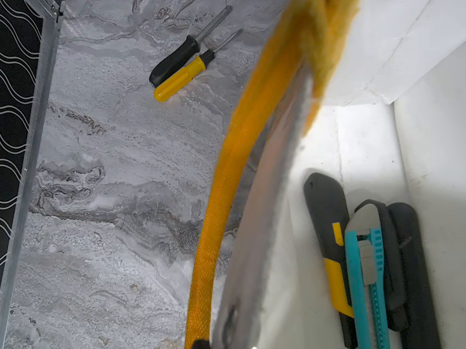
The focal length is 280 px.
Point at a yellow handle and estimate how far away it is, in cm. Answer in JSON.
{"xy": [183, 76], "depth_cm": 35.2}
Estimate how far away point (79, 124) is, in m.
0.391
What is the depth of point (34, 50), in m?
0.469
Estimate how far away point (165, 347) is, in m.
0.294
